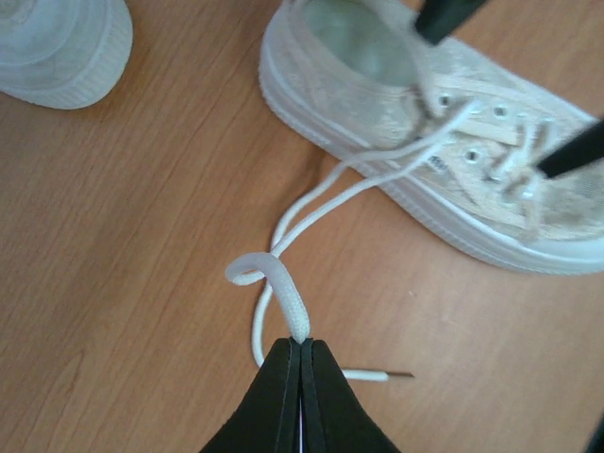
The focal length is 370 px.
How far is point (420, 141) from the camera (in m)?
0.184
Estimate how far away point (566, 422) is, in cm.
24.5
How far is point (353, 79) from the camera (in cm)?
17.6
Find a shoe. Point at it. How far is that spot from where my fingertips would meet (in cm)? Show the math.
Where the fingertips would meet: at (301, 361), depth ≈ 9.5 cm
Shoe: at (441, 127), depth ≈ 18.0 cm
Ahead = object depth − fingertip depth = 18.0 − 9.5 = 8.5 cm
Right of the fingertips ≈ 6.9 cm
Down from the fingertips ≈ -8.4 cm
Straight-line distance = √(ahead² + right² + down²) = √(8.5² + 6.9² + (-8.4)²) = 13.8 cm
